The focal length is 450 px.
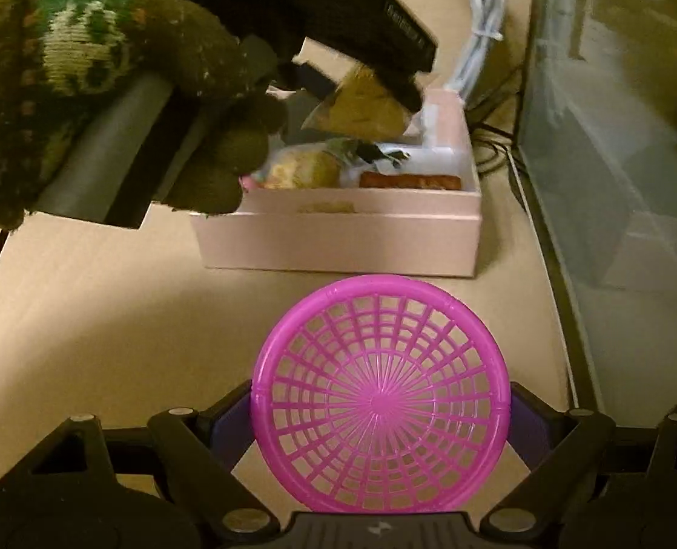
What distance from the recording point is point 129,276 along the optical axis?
0.334 metres

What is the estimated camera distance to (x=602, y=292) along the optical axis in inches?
7.79

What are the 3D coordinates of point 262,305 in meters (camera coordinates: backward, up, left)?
(-0.303, -0.021, 0.052)

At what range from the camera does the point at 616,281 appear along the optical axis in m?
0.185

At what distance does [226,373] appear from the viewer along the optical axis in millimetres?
264

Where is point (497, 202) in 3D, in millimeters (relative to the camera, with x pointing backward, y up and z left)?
(-385, 65, -142)

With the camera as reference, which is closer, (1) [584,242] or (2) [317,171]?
(1) [584,242]

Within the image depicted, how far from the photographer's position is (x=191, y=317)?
30.0 centimetres

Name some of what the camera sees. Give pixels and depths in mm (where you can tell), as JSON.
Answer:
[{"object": "pink box", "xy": [337, 233], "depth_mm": 292}, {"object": "bun", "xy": [304, 167], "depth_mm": 332}, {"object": "magenta mesh basket", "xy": [381, 396]}, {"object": "glass-sided computer case", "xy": [676, 146]}, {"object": "packet", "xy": [358, 106], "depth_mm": 270}, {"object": "sausage", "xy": [409, 180]}]

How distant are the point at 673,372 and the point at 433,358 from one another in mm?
91

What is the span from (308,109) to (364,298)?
297mm

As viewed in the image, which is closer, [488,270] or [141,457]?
[141,457]

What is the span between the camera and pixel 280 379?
12.3 centimetres

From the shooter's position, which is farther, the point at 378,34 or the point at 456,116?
the point at 456,116

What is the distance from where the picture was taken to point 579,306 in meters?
0.224

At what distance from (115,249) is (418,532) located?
0.377 m

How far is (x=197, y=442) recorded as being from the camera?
0.263ft

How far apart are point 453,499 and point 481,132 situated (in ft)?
1.397
